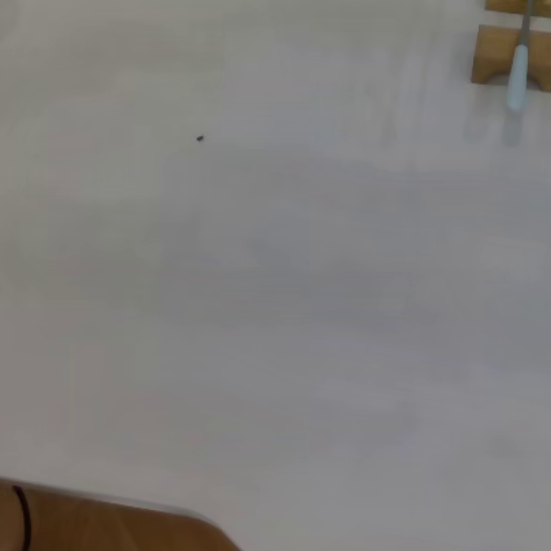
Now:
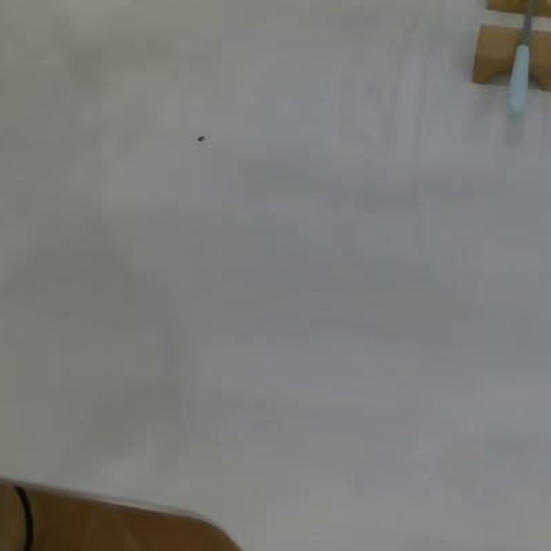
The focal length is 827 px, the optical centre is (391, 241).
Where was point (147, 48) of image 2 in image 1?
[146, 49]
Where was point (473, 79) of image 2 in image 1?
[472, 79]
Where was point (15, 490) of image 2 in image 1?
[14, 489]
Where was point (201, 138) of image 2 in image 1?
[199, 138]
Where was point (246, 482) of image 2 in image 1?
[245, 482]
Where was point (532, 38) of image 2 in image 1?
[531, 39]
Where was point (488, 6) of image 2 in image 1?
[487, 6]
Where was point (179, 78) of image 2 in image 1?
[177, 79]
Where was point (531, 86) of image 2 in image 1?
[529, 86]
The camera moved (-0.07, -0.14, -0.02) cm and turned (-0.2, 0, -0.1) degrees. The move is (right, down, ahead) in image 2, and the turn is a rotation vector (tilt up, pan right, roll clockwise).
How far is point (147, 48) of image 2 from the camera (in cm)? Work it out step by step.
Same point in image 1: (146, 49)
Lens distortion: small
Without the rotation = (146, 49) rotated by (0.2, 0, 0.1) degrees = (146, 46)
Disparity in y = 46 - 48 = -2 px, too small to triangulate
Depth ≈ 60.1 cm
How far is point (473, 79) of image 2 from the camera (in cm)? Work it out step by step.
Same point in image 1: (472, 79)
Lens distortion: small
Without the rotation = (472, 79) rotated by (0.2, 0, 0.1) degrees = (472, 76)
Disparity in y = 76 - 79 = -3 px, too small to triangulate
Depth ≈ 58.8 cm
